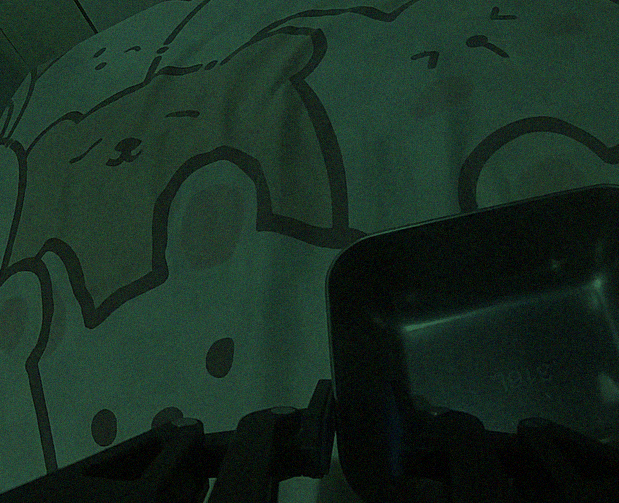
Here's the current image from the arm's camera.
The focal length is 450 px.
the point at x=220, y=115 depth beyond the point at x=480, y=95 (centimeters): 5.8
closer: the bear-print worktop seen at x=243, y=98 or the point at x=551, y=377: point at x=551, y=377
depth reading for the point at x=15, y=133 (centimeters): 45.9
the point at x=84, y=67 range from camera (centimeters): 48.2
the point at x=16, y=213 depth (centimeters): 36.2
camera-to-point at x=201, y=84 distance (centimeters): 36.4
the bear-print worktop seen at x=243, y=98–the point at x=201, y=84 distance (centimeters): 5.7
